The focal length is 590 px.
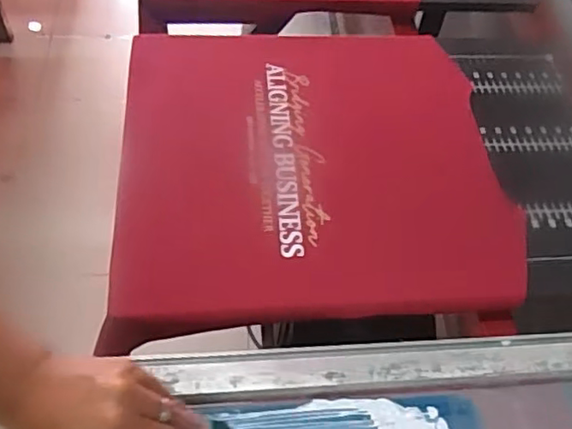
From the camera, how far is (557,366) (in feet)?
1.720

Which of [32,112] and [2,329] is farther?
[32,112]

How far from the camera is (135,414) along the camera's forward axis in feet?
1.272

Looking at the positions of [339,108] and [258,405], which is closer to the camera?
[258,405]

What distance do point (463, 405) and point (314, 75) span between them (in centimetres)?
42.7

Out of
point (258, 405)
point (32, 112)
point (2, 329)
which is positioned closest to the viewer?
point (2, 329)

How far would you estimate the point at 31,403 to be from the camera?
39.4cm

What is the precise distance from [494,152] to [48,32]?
5.209 feet

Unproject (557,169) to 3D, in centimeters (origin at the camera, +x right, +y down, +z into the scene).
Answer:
(32.2, -5.5, 68.3)

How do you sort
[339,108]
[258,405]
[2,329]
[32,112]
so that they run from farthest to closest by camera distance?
1. [32,112]
2. [339,108]
3. [258,405]
4. [2,329]

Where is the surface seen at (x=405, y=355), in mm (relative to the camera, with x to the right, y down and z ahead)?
(106, 123, 521)

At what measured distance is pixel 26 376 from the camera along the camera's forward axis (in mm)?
403

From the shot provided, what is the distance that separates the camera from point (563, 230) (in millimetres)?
637

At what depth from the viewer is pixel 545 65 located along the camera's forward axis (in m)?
0.775

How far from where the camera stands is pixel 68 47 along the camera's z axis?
1.814 metres

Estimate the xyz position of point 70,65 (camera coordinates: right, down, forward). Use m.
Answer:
(-0.657, -0.461, 1.806)

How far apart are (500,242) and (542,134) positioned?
0.176 metres

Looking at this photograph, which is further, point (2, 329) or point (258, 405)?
point (258, 405)

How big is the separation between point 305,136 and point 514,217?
25.4cm

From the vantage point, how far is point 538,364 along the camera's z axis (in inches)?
20.62

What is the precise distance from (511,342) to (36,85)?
5.444 ft

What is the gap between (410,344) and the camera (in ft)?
1.731

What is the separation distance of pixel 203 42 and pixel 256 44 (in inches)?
2.85
